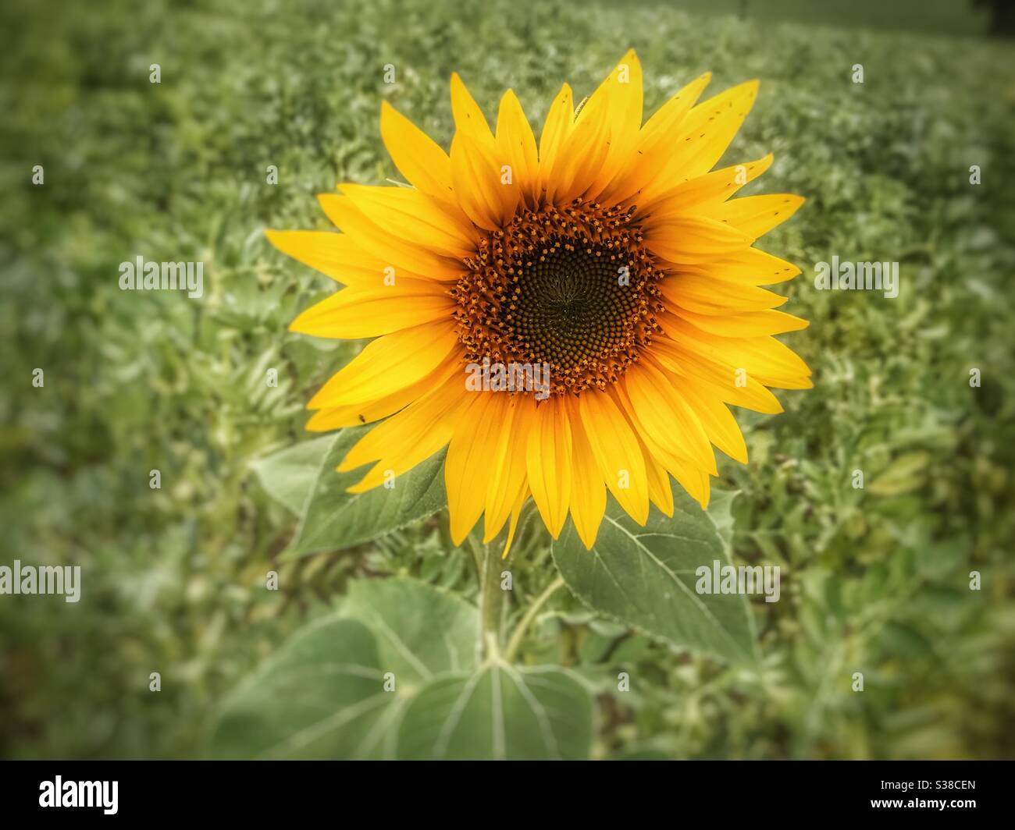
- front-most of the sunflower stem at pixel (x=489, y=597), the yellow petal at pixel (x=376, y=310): the yellow petal
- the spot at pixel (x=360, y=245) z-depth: 11.6 in
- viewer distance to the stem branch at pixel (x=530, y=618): 14.7 in
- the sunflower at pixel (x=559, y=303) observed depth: 12.4 in
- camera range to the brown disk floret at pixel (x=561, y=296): 12.4 in
